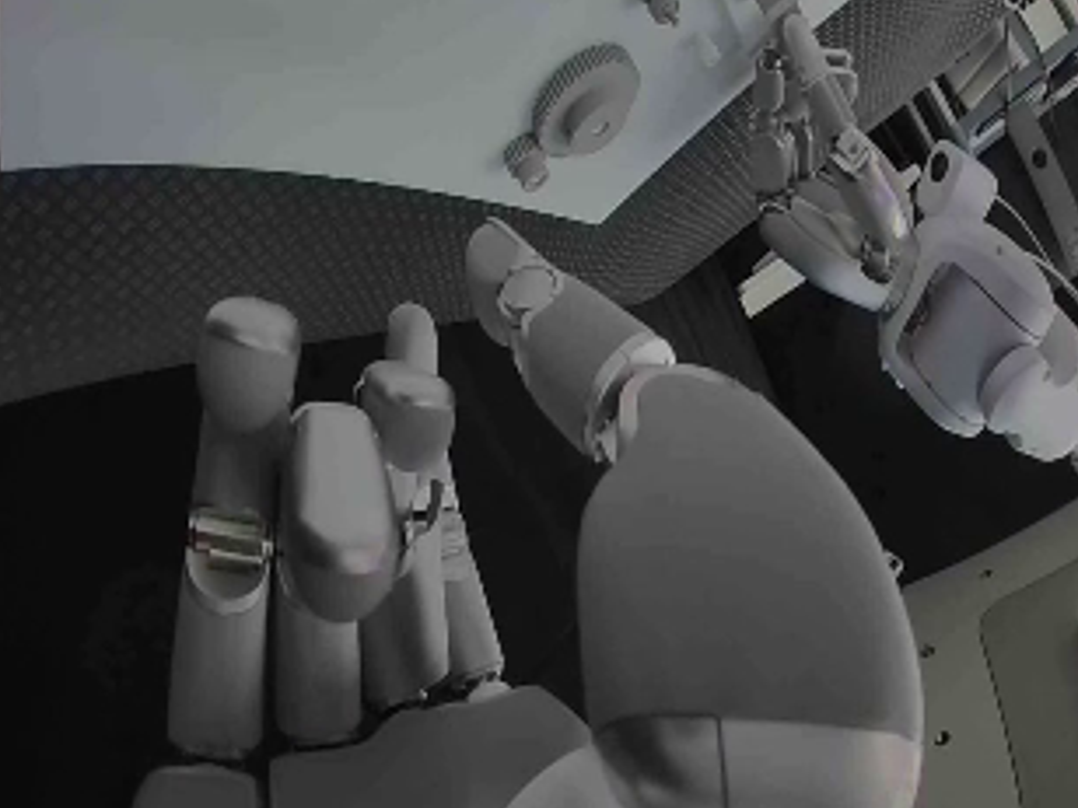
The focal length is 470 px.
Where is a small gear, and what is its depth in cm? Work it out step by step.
Position in the image: (589, 99)
Edges: (543, 147), (629, 61)
Span in the image = sqrt((629 - 543)^2 + (147 - 61)^2) = 122 px
Physical span ≈ 5.6 cm
Depth = focal length * physical span / span in the image = 470 * 5.6 / 122 = 21.6 cm
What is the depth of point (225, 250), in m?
0.189
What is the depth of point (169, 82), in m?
0.109
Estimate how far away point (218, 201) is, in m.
0.165
